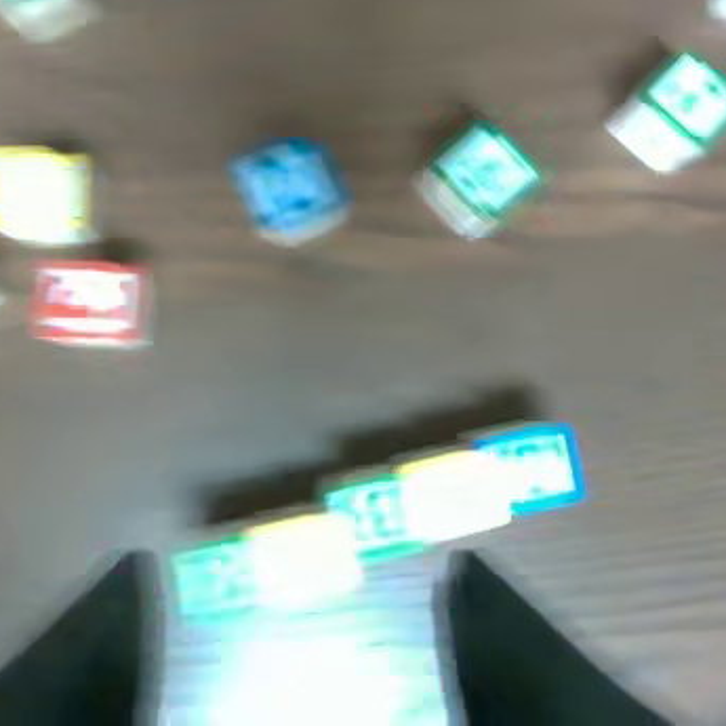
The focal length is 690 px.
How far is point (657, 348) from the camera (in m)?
0.291
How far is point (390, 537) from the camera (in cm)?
25.8
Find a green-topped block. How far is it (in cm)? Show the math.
Location: (478, 179)
Edges: (440, 217), (515, 143)
Size in pixels = √((515 − 440)² + (217 − 143)²) = 105 px
True size ≈ 4.2 cm
Depth = focal length × true size / size in pixels = 690 × 4.2 / 105 = 27.6 cm
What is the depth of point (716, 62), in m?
0.297
